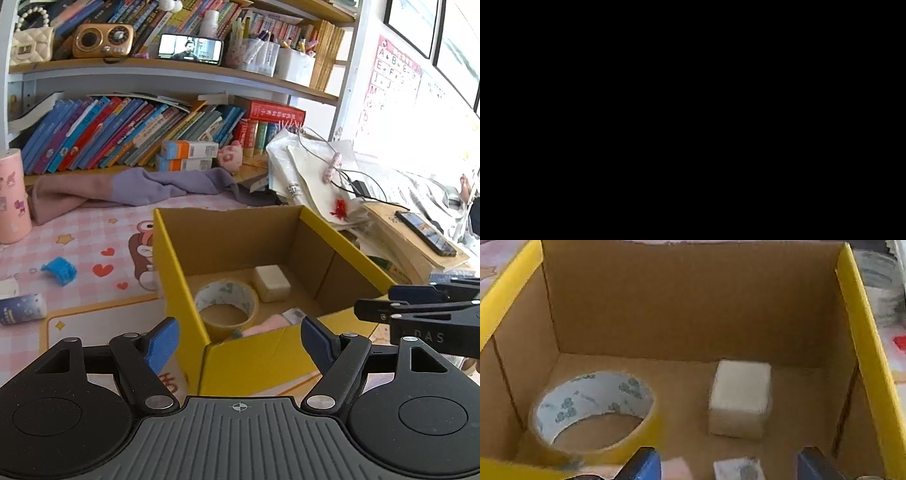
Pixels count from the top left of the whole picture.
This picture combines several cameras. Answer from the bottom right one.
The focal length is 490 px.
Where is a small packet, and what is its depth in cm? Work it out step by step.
Pixel: (739, 472)
Opposite edges: (714, 472), (763, 472)
Size in the image = 763 - 714 = 49 px
Physical size ≈ 3.1 cm
Distance from the camera = focal length · physical size / size in the image = 490 · 3.1 / 49 = 31.0 cm
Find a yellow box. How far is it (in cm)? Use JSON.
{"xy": [670, 364], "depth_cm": 40.2}
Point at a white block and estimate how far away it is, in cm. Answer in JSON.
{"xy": [739, 407], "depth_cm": 32.9}
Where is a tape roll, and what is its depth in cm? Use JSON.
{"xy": [596, 410], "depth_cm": 35.1}
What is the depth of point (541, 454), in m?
0.301
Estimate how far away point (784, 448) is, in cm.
33.4
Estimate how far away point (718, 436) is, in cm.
34.3
